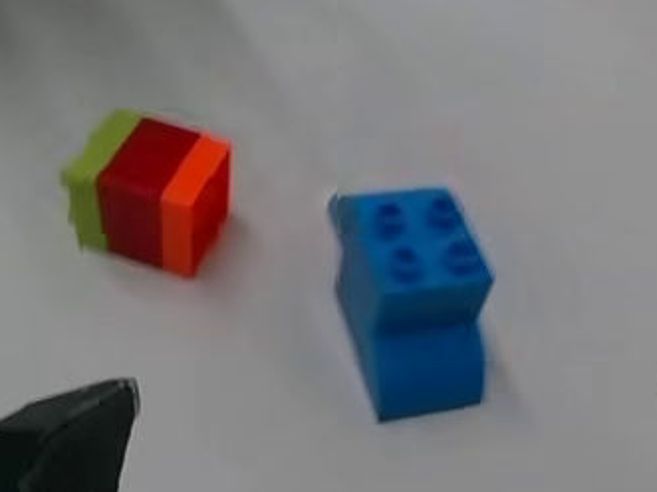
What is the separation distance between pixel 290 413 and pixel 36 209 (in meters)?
0.108

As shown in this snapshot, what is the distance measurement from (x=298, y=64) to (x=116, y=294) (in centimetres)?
12.8

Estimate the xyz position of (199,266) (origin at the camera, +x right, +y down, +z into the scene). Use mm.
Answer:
(-40, 7, 245)

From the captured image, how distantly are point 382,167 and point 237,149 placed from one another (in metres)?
0.051

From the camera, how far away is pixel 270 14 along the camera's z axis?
335 mm

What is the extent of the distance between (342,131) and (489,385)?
0.113 m

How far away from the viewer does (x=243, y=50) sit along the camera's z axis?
1.041 ft

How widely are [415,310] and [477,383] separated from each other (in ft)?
0.099

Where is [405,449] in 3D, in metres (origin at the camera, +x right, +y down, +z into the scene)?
(0.021, 0.056, 0.211)

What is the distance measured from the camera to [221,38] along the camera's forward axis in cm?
32.1

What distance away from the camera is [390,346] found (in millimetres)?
210

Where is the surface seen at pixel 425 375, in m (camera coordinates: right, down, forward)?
(0.026, 0.035, 0.210)

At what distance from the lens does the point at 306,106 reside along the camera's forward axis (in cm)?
29.9

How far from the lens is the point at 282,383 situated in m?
0.222

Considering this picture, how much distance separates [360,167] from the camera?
28.0cm

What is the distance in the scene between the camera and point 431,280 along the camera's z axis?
0.665 ft

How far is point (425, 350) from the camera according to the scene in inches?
8.32
